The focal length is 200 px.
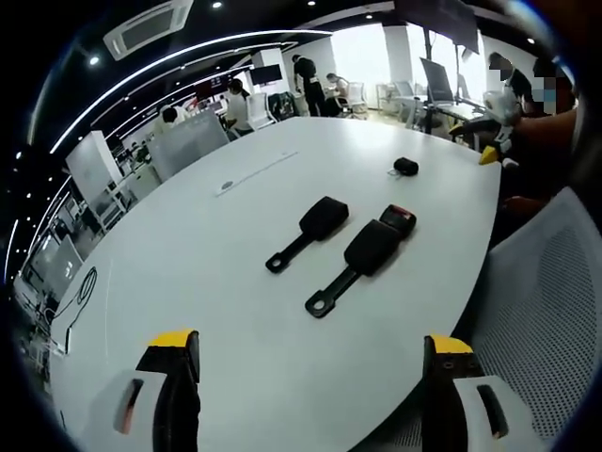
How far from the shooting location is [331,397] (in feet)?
0.521

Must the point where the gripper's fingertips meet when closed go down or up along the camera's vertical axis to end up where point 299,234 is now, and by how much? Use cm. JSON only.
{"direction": "up", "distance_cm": 6.7}

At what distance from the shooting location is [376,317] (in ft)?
0.696

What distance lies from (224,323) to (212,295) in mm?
58

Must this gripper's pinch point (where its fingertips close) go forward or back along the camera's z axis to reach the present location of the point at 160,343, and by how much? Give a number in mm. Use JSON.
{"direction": "back", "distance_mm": 47}

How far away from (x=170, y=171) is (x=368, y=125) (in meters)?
0.997

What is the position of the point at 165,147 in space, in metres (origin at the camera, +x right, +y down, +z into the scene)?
(-0.782, -0.499, 0.775)

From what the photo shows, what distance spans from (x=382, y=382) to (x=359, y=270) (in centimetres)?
13.8

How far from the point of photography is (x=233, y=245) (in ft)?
1.131

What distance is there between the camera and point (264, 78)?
2829mm

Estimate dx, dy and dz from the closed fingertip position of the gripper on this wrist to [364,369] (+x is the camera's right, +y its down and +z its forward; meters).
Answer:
(0.054, 0.079, 0.059)

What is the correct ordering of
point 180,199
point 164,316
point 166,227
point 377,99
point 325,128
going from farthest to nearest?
point 377,99 > point 325,128 > point 180,199 > point 166,227 > point 164,316

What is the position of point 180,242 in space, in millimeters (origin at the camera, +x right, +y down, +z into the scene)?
(-301, 6, 390)

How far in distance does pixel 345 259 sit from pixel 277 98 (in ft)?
10.026

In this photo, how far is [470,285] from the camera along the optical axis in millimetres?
202

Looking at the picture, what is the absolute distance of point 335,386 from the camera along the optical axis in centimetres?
16.7

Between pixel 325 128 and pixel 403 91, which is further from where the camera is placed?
pixel 403 91

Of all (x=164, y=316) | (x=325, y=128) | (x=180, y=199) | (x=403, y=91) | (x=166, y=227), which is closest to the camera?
(x=164, y=316)

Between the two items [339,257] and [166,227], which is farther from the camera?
[166,227]

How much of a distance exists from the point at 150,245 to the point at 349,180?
0.541 meters

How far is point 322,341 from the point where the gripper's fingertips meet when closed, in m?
0.107

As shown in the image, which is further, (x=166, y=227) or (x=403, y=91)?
(x=403, y=91)

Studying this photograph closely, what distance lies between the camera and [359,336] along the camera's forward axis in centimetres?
20.1

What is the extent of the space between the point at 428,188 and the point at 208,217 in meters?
0.497

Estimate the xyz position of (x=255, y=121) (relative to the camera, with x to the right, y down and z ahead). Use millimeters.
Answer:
(-678, -1456, 2084)

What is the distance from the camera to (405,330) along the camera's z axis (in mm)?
192

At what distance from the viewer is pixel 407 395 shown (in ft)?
0.465
